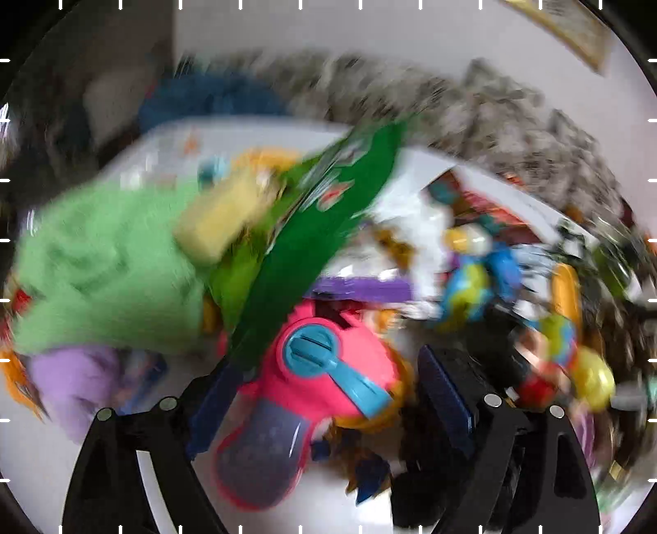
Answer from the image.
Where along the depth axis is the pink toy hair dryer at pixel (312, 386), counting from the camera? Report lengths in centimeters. 9.3
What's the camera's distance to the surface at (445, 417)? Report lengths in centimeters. 7.3
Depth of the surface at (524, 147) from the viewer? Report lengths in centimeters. 101.8
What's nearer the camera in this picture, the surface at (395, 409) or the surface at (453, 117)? surface at (395, 409)
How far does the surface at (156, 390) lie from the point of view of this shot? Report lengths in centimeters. 12.3
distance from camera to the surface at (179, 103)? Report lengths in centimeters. 84.8
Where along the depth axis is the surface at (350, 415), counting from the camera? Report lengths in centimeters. 9.4
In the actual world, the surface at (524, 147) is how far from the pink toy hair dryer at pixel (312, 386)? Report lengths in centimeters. 171.4
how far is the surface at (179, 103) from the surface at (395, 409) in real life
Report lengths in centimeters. 144.3
